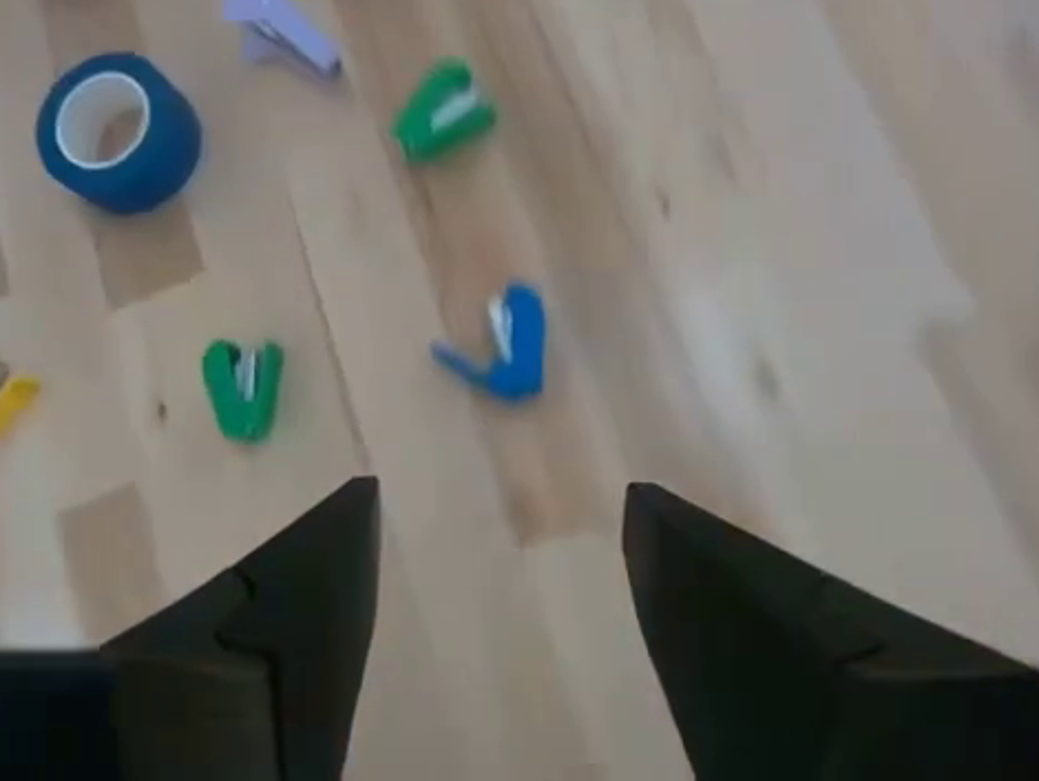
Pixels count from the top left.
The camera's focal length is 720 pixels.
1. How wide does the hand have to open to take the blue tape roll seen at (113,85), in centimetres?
Just about 6.7 cm.
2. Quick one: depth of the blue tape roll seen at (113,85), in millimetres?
It's roughly 298 mm from the lens.
